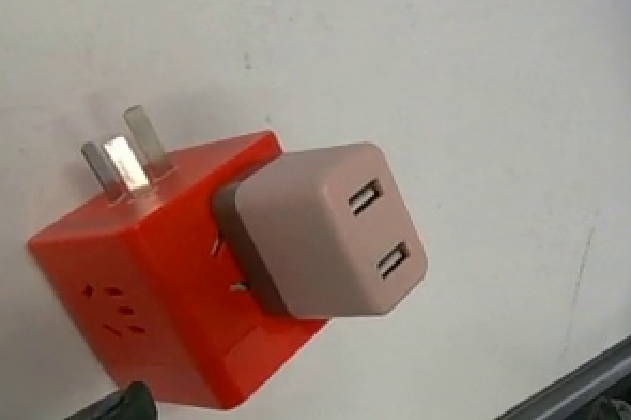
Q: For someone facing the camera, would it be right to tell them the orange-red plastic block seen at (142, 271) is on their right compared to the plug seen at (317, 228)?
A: Yes.
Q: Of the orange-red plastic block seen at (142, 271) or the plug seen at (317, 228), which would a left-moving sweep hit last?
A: The orange-red plastic block.
